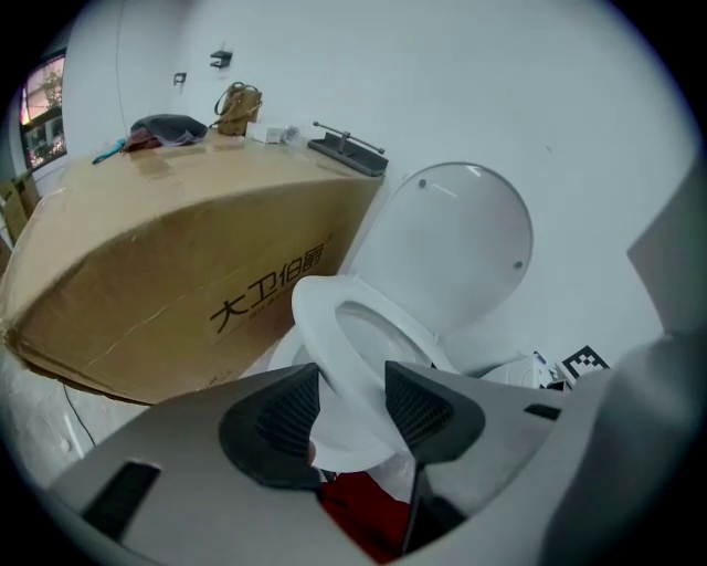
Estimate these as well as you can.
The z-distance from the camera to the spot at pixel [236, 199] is 6.2 inches.
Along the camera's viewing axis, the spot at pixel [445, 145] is 15.0 inches out.
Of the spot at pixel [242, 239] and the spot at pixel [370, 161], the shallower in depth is the spot at pixel [242, 239].
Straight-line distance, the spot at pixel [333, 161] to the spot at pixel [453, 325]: 23.3 inches.
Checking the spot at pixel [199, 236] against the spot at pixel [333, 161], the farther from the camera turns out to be the spot at pixel [333, 161].
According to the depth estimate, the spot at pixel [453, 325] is 16.1 inches from the camera.
